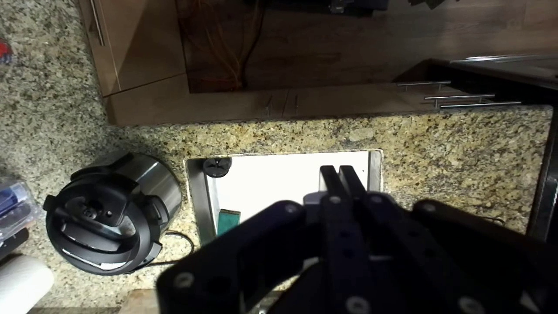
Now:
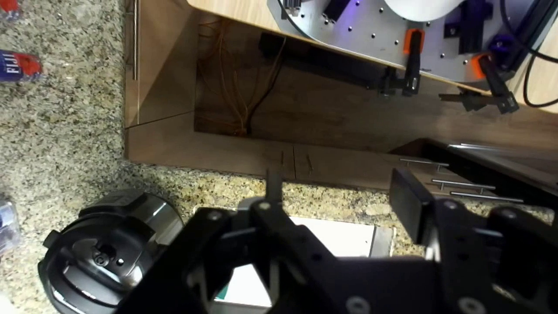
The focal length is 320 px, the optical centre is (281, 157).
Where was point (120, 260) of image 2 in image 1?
[108, 212]
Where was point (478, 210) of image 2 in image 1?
[467, 118]
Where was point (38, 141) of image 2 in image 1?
[28, 121]
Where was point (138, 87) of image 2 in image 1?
[111, 53]
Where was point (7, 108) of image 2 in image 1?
out of view
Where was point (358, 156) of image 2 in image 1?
[356, 90]
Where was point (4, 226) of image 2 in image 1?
[20, 201]
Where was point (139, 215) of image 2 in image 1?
[125, 172]
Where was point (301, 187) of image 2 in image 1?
[280, 124]
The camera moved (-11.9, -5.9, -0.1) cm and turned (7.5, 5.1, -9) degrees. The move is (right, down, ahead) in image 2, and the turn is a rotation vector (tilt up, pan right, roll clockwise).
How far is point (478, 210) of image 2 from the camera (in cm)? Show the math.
Match in image 1: (467, 118)
Lens distortion: small
Without the rotation = (467, 118) rotated by (-7.5, -5.1, 9) degrees = (431, 187)
Disparity in x = 431 - 478 = -47 px
Pixels from centre = 431 - 281 = 150 px
Depth = (focal length × move right - pixels from centre × move ahead) / disparity = (320 × (-11.9) - 150 × (-0.1)) / (-47) = (-3808 - (-15)) / (-47) = -3793 / (-47) = 80.7 cm
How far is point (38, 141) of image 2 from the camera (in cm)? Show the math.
Match in image 1: (28, 121)
Lens distortion: small
Without the rotation = (28, 121) rotated by (-7.5, -5.1, 9) degrees = (-11, 118)
Disparity in x = -11 - 38 = -49 px
Pixels from centre = -11 - 281 = -292 px
Depth = (focal length × move right - pixels from centre × move ahead) / disparity = (320 × (-11.9) - (-292) × (-0.1)) / (-49) = (-3808 - 29.2) / (-49) = -3837.2 / (-49) = 78.3 cm
